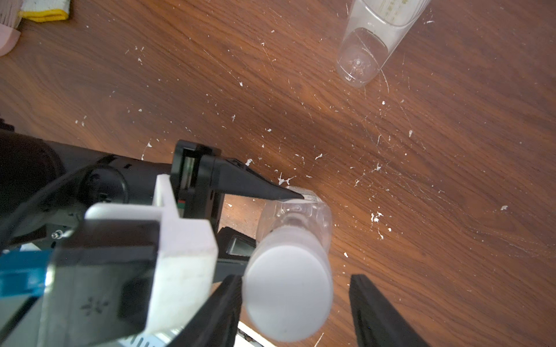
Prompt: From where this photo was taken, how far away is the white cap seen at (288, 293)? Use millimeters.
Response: Maybe 79mm.

